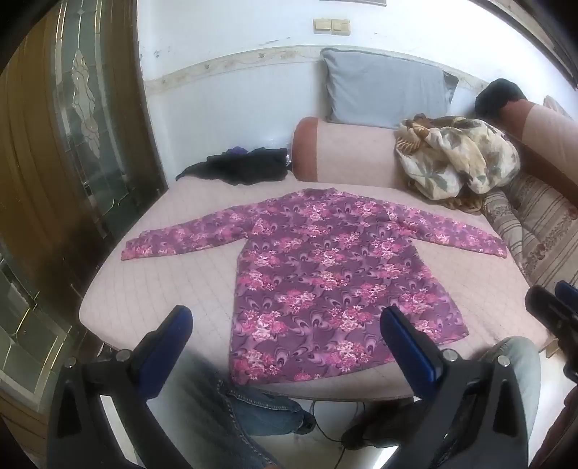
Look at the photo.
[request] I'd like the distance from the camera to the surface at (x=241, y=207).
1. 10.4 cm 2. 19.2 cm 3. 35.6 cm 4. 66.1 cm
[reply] 4.
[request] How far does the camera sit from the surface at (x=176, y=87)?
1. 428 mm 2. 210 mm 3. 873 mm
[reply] 3.
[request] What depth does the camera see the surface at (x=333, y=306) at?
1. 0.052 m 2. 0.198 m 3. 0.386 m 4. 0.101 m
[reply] 3.
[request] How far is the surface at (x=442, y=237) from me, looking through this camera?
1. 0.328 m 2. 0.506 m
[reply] 2.
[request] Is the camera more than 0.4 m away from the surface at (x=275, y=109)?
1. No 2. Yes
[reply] 2.
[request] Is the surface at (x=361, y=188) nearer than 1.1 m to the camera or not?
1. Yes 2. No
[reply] 1.
